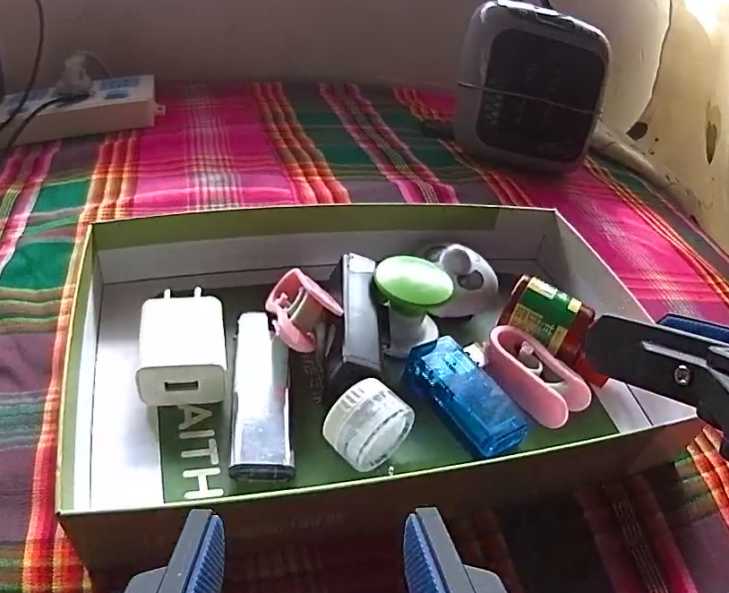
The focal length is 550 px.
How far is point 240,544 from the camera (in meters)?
0.15

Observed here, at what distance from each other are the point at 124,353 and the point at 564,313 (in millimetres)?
186

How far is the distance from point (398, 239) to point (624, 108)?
497mm

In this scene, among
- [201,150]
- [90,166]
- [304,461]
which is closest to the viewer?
[304,461]

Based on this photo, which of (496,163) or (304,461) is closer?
(304,461)

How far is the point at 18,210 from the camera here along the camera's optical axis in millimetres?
290

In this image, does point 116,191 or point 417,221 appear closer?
point 417,221

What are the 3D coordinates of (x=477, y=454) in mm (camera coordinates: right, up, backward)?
(42, -56, -192)

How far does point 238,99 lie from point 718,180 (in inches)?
20.52

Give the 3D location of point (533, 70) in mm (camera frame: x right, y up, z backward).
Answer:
(130, 175, -385)

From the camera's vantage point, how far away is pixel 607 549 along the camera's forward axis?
0.574 feet

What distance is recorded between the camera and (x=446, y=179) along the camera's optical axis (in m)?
0.39

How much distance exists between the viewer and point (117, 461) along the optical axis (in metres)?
0.17

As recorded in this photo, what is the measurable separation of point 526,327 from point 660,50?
50.5cm

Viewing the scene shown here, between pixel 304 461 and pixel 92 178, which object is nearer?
pixel 304 461

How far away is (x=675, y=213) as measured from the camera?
17.93 inches

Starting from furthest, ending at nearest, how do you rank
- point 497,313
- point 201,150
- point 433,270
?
point 201,150 > point 497,313 > point 433,270

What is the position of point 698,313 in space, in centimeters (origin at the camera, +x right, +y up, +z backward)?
(22.3, -0.3, -32.0)

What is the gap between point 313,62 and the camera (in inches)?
21.08

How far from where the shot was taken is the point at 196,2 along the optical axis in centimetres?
46.7

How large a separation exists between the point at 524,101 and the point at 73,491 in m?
0.40

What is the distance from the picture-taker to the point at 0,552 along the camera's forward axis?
0.439 feet

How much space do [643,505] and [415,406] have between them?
10.4cm
